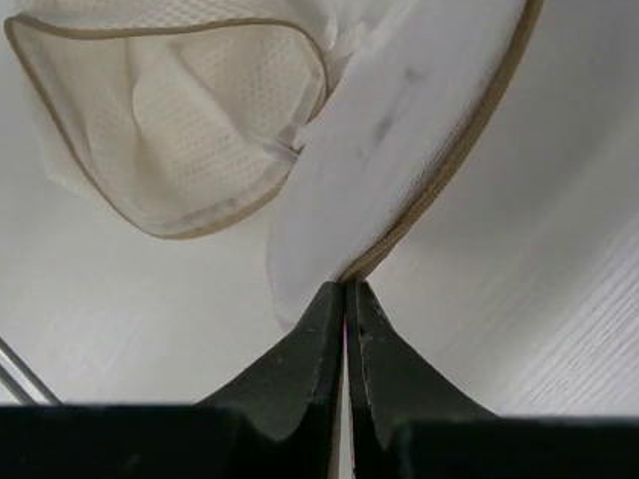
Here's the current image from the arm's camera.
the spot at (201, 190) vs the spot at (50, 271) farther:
the spot at (50, 271)
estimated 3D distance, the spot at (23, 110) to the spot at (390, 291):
259 mm
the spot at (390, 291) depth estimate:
302 mm
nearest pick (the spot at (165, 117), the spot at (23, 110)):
the spot at (165, 117)
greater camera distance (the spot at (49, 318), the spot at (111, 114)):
the spot at (49, 318)
